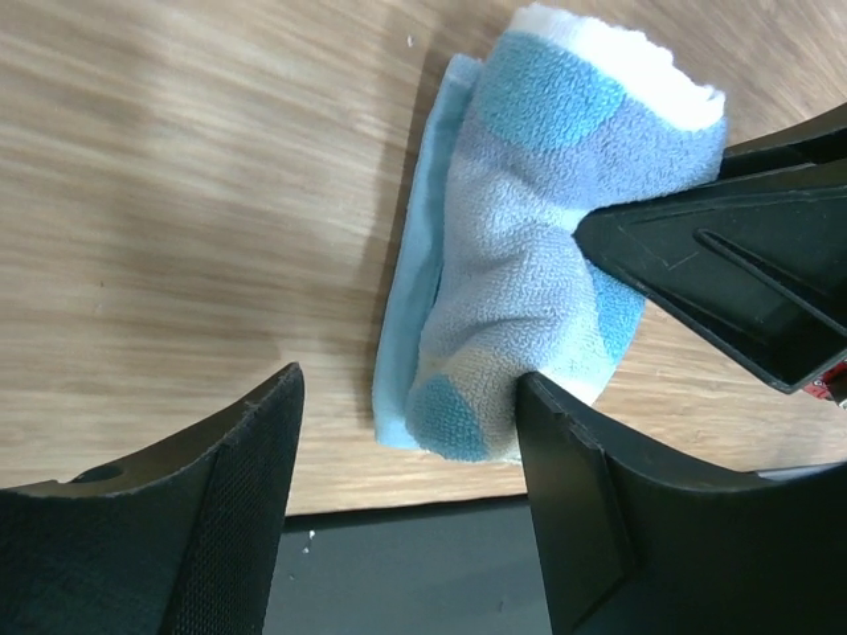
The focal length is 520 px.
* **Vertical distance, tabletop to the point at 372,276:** 0.000 metres
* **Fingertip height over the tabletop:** 0.029 metres
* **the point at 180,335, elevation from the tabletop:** 0.000 metres
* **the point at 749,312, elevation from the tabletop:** 0.070 metres
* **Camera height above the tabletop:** 0.144 metres
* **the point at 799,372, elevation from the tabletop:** 0.086 metres
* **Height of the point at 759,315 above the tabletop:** 0.072 metres
